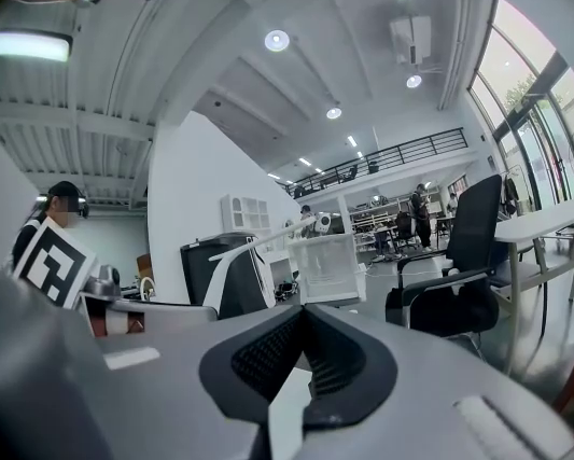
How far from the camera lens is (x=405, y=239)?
3579 millimetres

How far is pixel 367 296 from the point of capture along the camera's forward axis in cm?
178.5

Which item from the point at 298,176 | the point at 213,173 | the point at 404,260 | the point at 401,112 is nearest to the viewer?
the point at 404,260

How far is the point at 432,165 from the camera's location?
352.2cm

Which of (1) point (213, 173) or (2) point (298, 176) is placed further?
(2) point (298, 176)

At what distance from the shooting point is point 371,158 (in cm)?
495.7

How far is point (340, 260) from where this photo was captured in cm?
107.4

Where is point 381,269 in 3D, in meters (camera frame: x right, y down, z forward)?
(1.794, 0.776, 2.760)

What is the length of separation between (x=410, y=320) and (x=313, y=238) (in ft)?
2.33

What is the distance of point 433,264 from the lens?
80.68 inches

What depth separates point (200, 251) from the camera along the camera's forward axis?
1302 mm

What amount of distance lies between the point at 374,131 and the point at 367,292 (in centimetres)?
540.0

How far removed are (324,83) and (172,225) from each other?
17.794ft

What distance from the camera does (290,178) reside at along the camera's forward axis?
24.243 feet

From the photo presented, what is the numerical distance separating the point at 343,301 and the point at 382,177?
482.7 centimetres

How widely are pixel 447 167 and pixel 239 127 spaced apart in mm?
7230

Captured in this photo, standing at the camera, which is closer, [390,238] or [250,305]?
[250,305]

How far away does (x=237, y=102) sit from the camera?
4446mm

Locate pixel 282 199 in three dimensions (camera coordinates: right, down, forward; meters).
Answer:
(-0.123, -0.824, 4.404)

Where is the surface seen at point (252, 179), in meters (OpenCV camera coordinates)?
(-0.787, -1.136, 3.565)

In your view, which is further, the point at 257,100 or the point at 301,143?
the point at 301,143

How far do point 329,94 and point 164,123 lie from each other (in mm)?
5120

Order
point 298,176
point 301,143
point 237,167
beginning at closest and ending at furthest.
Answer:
point 237,167
point 301,143
point 298,176
